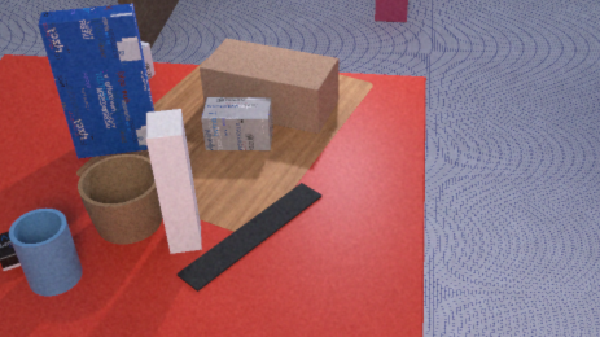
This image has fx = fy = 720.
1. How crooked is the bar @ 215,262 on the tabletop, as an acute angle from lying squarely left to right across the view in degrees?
47
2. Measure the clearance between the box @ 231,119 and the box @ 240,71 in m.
0.009
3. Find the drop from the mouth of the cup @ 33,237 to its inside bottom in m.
0.066
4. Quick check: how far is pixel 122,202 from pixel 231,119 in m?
0.181
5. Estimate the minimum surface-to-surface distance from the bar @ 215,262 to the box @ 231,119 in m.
0.073
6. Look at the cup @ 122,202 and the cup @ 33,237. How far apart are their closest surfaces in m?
0.029
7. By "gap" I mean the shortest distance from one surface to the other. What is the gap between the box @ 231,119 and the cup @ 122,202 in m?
0.097
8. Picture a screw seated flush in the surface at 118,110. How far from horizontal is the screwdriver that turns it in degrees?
0
